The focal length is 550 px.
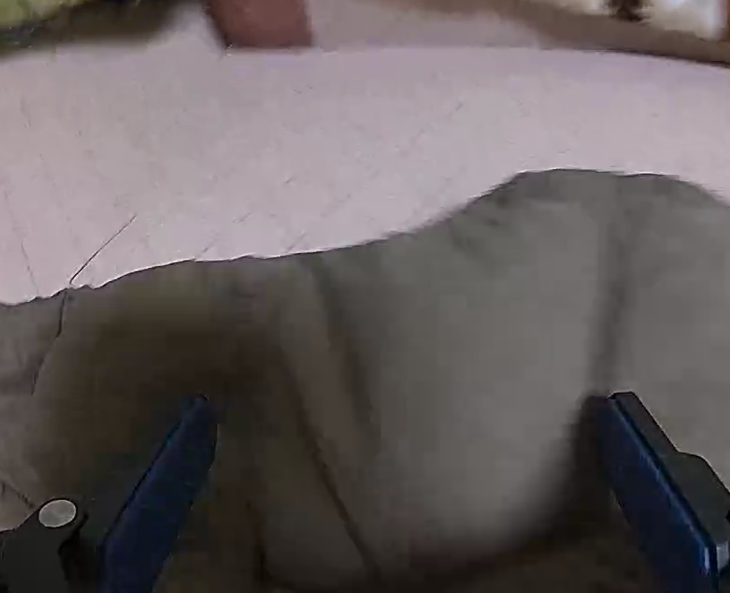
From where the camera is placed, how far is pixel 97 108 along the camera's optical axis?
0.344 m

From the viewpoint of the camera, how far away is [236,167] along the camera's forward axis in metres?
0.314

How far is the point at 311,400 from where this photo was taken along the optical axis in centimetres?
11.3

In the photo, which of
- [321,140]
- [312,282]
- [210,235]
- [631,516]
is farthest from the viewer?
[321,140]

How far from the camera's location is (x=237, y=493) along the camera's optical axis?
0.108 m

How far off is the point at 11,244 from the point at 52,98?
132mm

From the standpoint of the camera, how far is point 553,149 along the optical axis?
1.010 feet

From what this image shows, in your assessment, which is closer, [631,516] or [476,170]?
[631,516]

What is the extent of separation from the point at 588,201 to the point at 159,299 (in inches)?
4.41

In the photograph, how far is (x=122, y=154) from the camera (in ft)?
1.057

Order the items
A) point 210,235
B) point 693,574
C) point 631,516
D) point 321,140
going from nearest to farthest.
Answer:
point 693,574
point 631,516
point 210,235
point 321,140

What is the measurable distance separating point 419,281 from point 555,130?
24.2 centimetres

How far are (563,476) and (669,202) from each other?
0.078 meters

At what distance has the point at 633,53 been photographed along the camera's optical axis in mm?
368

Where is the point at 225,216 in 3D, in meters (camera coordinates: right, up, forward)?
(-0.077, 0.043, 0.295)

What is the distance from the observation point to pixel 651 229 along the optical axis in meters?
0.123

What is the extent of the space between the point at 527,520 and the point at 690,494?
0.033 metres

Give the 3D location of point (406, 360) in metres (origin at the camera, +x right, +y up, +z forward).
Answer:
(0.008, -0.013, 0.114)

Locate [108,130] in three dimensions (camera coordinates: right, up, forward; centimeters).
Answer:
(-17.5, 10.8, 33.3)

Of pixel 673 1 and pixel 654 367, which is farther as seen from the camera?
pixel 673 1

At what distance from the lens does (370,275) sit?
0.128m

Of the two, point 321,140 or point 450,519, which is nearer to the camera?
point 450,519
